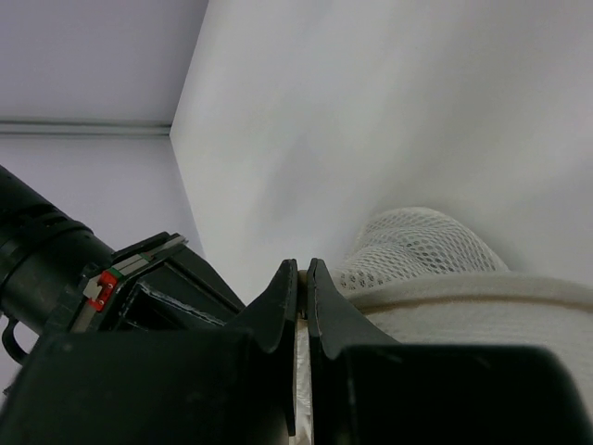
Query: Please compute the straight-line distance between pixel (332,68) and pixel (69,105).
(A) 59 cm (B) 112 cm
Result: A
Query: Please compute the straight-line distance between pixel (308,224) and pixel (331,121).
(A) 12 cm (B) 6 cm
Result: A
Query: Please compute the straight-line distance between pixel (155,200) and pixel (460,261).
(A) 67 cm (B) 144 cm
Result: A
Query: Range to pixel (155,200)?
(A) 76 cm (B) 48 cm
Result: A
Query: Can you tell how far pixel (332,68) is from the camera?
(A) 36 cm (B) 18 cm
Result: A
